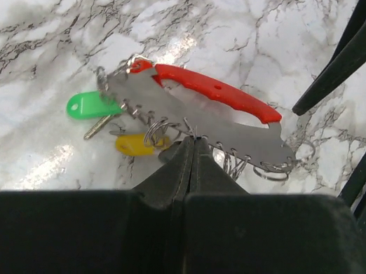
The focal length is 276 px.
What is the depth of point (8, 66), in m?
0.208
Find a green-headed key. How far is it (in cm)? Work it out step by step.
Pixel: (87, 106)
Edges: (90, 91), (95, 118)
Apparent size = sqrt((95 - 90)^2 + (118 - 91)^2) = 27 px
Real size ≈ 2.2 cm
Distance = focal length * real size / apparent size = 276 * 2.2 / 27 = 22.5 cm
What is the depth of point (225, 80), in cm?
27.1
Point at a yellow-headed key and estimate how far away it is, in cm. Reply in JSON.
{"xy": [136, 144], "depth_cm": 21.8}
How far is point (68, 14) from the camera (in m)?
0.229
